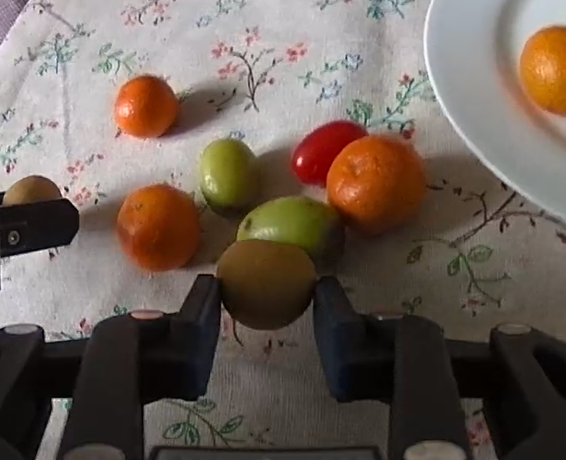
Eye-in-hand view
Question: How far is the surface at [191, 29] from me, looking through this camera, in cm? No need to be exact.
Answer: 31cm.

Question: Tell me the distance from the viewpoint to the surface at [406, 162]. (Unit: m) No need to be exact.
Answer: 0.18m.

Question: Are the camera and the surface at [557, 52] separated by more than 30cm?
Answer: Nope.

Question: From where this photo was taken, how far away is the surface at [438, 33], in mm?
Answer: 224mm.

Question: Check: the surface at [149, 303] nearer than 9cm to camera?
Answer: Nope.

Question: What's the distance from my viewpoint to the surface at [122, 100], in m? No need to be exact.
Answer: 0.25m.

